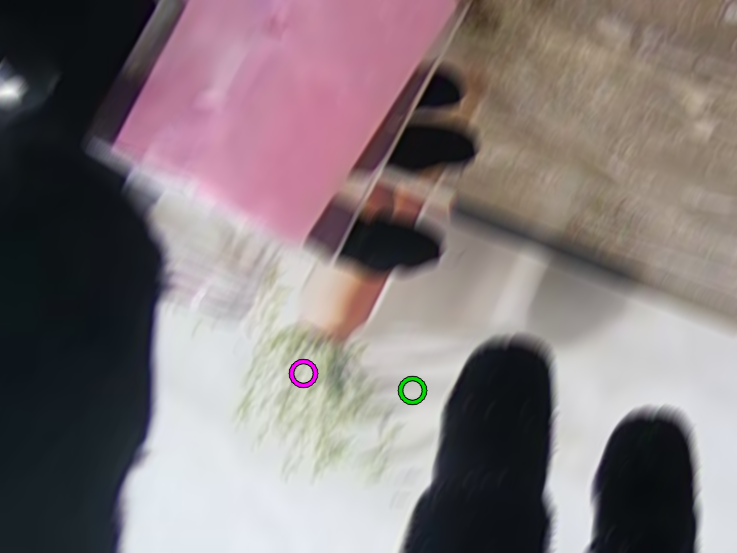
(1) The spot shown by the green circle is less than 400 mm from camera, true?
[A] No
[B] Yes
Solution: [A] No
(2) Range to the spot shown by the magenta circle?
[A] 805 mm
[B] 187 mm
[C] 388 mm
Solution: [A] 805 mm
